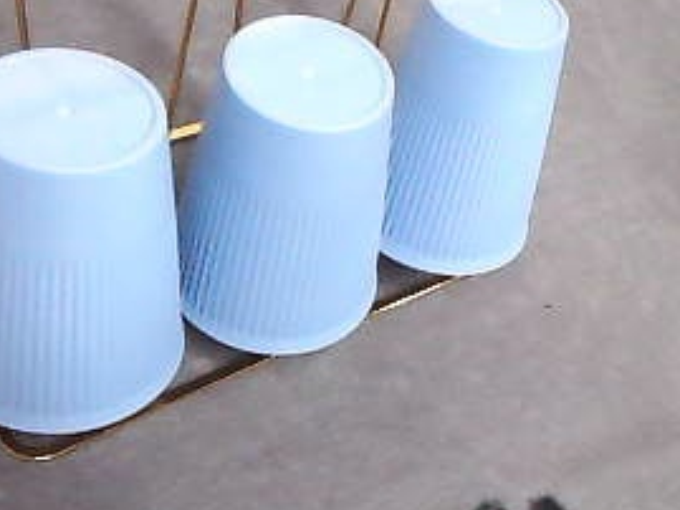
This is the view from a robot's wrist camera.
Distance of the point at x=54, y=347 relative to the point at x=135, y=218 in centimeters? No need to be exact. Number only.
5
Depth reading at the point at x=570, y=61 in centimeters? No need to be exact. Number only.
67
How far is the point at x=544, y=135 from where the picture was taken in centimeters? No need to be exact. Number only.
47
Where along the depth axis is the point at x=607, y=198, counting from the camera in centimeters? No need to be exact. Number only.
61
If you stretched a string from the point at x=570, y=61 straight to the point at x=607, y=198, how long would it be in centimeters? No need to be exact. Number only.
11
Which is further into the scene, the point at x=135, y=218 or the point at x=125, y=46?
point at x=125, y=46
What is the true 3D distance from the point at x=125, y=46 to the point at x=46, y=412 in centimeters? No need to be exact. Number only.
25
